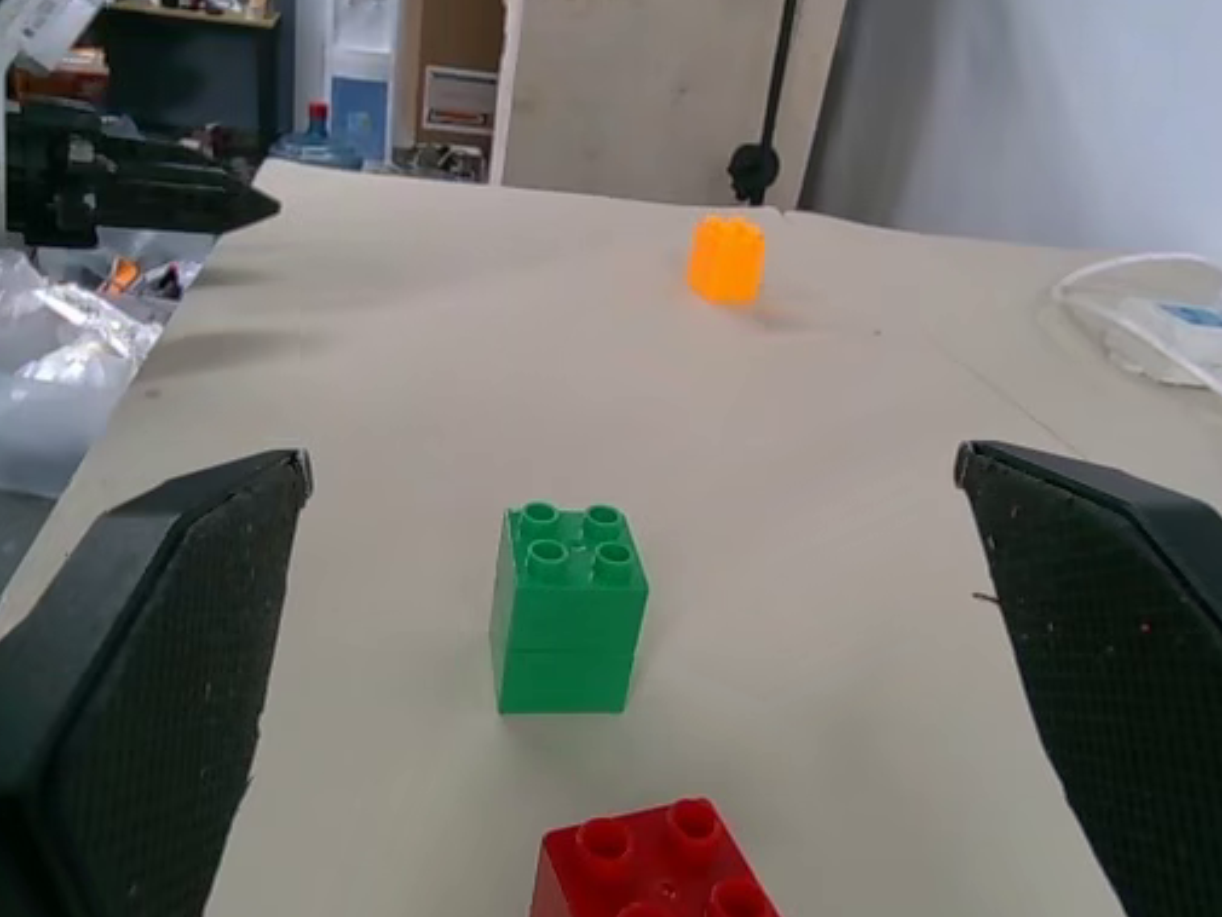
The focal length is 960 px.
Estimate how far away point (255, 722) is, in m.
0.088
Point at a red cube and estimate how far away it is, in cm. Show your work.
Location: (644, 896)
Edge pixels: (535, 890), (763, 890)
Size in pixels = 763 - 535 = 228 px
Real size ≈ 3.6 cm
Distance = focal length * real size / size in pixels = 960 * 3.6 / 228 = 15.2 cm
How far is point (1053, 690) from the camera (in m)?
0.085
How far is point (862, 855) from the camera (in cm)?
20.7
